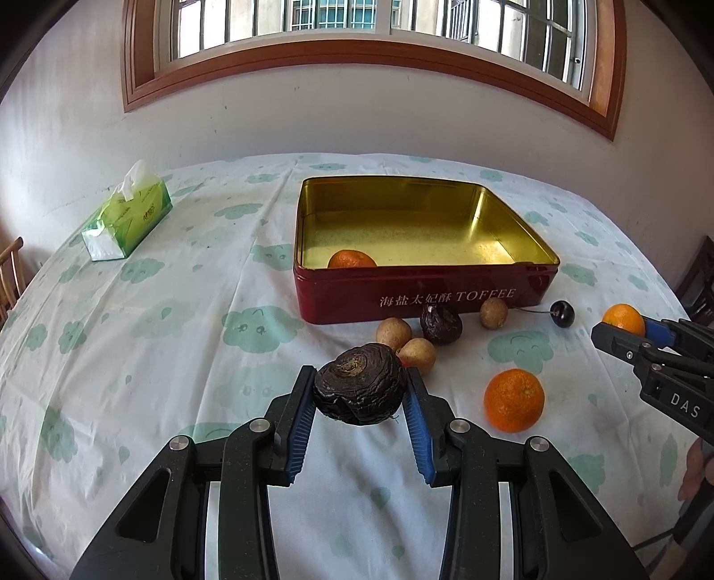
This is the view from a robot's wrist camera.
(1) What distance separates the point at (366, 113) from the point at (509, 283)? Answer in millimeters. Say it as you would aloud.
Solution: Five hundred seventy-nine millimetres
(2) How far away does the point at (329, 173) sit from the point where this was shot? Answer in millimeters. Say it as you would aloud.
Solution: Four hundred thirty-seven millimetres
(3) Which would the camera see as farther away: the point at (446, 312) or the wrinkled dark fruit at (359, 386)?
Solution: The point at (446, 312)
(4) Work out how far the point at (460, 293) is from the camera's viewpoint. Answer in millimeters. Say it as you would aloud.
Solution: Two hundred three millimetres
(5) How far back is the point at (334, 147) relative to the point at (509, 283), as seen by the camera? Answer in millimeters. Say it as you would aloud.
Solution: Four hundred sixteen millimetres
